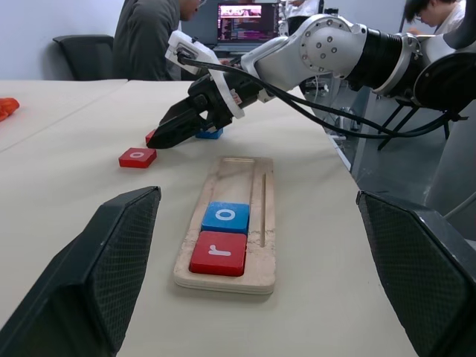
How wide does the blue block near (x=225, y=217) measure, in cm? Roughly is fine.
I'd say 3 centimetres.
